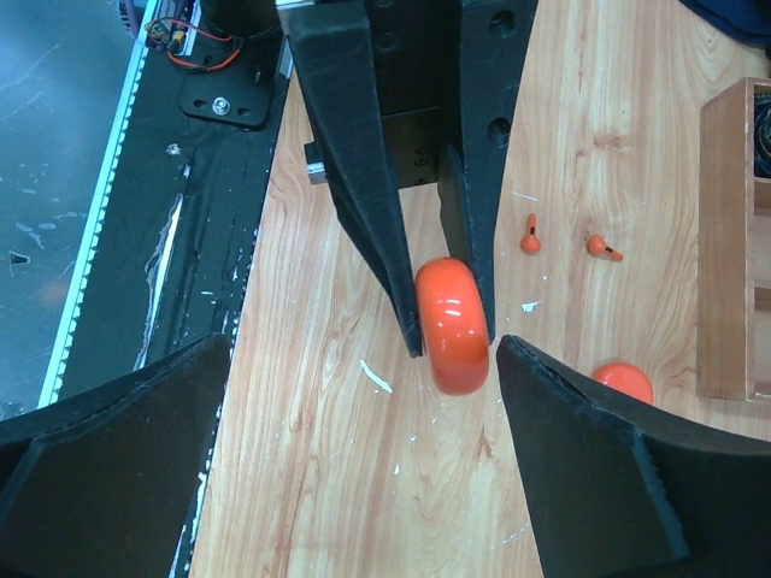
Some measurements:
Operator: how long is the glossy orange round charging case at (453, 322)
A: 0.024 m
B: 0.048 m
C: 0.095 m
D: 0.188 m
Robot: B
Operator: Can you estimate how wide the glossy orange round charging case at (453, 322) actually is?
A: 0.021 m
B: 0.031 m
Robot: A
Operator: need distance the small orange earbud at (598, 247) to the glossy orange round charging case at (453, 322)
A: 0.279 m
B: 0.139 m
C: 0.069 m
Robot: A
